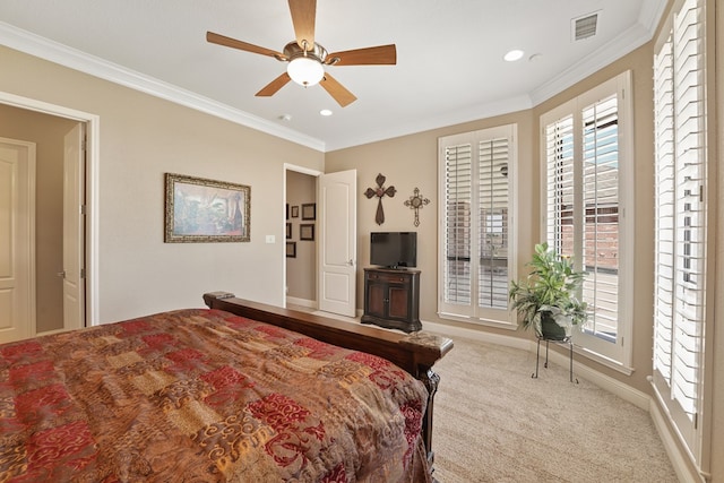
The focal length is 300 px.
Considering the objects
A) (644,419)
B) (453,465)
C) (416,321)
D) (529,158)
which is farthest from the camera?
(416,321)

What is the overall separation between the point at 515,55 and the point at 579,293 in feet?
7.22

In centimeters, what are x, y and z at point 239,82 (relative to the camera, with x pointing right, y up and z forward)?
(-127, 165, 310)

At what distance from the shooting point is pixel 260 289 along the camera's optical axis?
163 inches

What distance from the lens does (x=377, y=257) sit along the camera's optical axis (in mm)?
4426

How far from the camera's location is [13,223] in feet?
11.1

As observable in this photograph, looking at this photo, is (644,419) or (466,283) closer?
(644,419)

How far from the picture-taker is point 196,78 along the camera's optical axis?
119 inches

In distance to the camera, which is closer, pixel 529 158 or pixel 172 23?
pixel 172 23

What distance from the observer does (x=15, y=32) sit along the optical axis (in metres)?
2.29

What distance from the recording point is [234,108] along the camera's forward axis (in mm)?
3729

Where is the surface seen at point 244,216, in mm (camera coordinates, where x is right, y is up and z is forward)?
(-1538, 327, 3943)

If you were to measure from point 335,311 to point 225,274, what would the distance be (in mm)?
1874

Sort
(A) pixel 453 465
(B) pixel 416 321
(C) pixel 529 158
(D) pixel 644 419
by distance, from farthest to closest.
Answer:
(B) pixel 416 321, (C) pixel 529 158, (D) pixel 644 419, (A) pixel 453 465

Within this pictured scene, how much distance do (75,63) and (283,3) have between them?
204cm

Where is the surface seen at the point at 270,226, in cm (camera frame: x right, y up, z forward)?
(-131, 21, 430)

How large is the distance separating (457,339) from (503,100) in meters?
2.94

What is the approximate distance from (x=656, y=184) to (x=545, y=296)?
1144 mm

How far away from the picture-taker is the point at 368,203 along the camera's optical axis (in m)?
4.76

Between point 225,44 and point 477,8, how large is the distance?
67.7 inches

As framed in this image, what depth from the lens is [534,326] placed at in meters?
2.76

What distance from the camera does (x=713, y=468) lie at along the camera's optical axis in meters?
1.30

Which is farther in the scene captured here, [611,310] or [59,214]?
[59,214]
